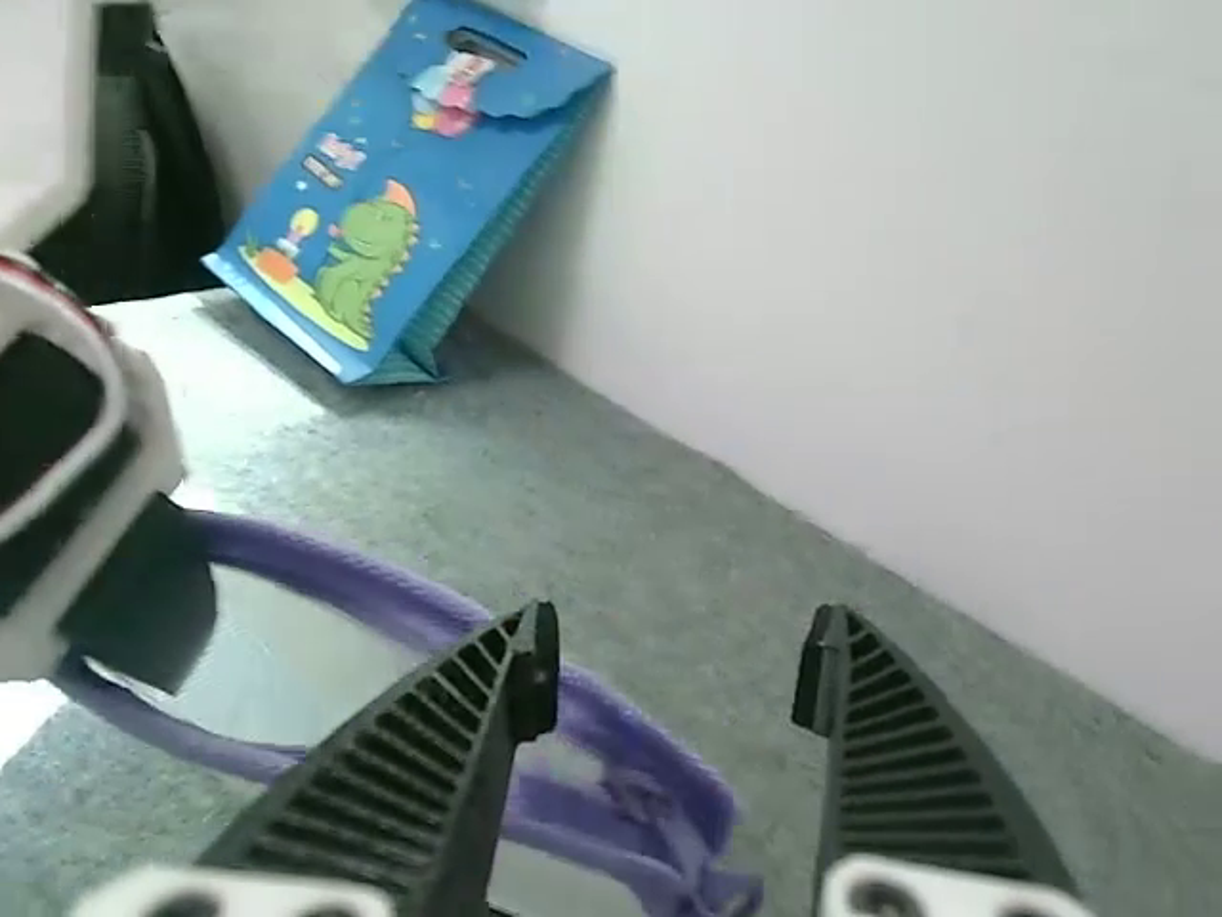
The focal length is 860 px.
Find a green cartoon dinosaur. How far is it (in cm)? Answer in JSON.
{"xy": [379, 228], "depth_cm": 54.9}
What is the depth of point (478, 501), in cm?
47.5
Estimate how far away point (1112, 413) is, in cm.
41.1
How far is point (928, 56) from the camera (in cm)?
40.4
